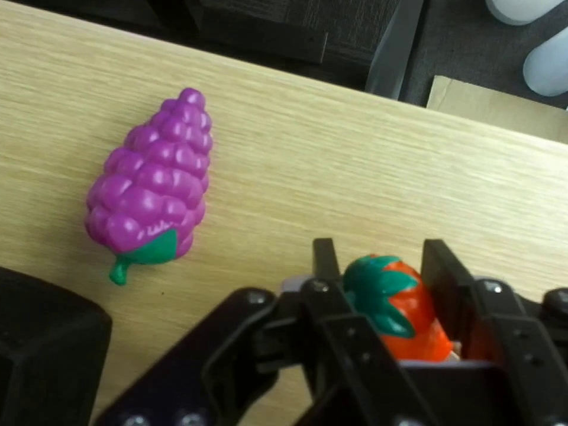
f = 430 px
Q1. Please estimate how far pixel 103,364 lies from the grapes at 153,183.
[A] 0.103 m
[B] 0.317 m
[C] 0.150 m
[D] 0.218 m
A1. A

Q2. Ranking pixel 18,79 and the grapes at 153,183 by distance from the camera, which comes out farther?
[A] pixel 18,79
[B] the grapes at 153,183
A2. A

Q3. Compare the depth of pixel 202,353 and pixel 103,364; which is closer to the camera?
[A] pixel 103,364
[B] pixel 202,353
A3. B

Q4. Is pixel 367,34 in excess of 2.4 m from the lens?
[A] No
[B] Yes
A4. A

Q5. From the camera's point of view, how much farther is pixel 497,249 than pixel 361,381?
[A] 0.128 m
[B] 0.062 m
A5. A

Q6. Give the depth of pixel 58,407 relative to the camera.
[A] 0.173 m
[B] 0.315 m
A6. A

Q7. How far apart, point to point, are pixel 58,407 and pixel 497,249?
[A] 0.065 m
[B] 0.140 m
[C] 0.205 m
[D] 0.095 m
A7. C

